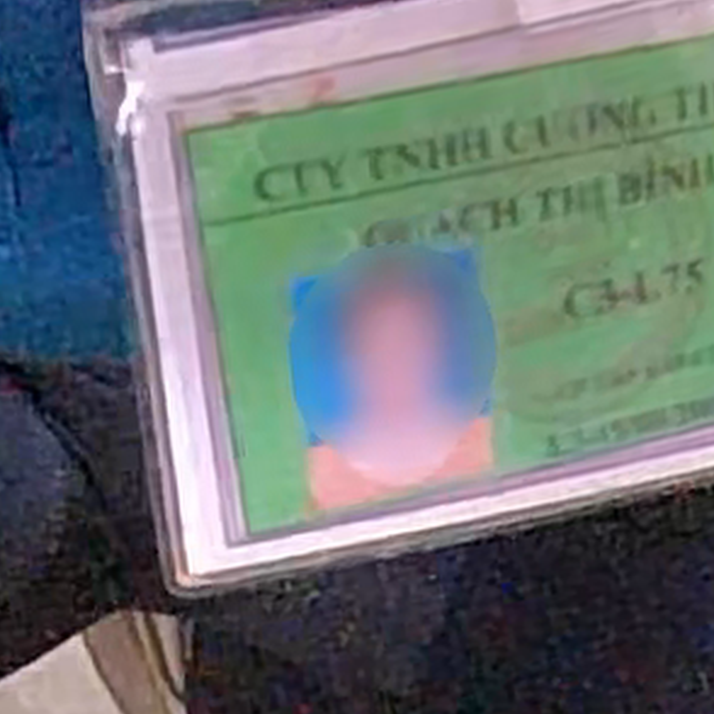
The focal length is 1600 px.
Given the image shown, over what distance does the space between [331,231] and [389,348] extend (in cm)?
1.6

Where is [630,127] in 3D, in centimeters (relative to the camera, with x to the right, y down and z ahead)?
(3.3, -2.7, 19.2)

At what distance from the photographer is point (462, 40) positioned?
0.183 metres

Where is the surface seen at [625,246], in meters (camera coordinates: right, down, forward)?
(0.033, -0.013, 0.197)

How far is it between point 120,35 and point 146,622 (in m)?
0.423

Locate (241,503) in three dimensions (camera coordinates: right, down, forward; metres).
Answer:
(-0.014, 0.018, 0.192)

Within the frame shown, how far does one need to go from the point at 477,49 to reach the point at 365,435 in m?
0.047

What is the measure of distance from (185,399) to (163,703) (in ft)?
1.337

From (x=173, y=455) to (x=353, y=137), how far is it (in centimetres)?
4.2

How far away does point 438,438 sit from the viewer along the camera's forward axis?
0.640 feet

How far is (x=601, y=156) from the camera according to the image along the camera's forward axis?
0.631 feet

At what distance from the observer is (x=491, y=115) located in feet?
0.611

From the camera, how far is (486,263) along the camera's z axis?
191 millimetres

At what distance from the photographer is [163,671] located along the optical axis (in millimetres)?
568

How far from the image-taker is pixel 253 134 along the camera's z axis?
0.585 feet

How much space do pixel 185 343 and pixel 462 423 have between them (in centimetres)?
3.6

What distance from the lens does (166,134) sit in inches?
6.92

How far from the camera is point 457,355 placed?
0.192 metres
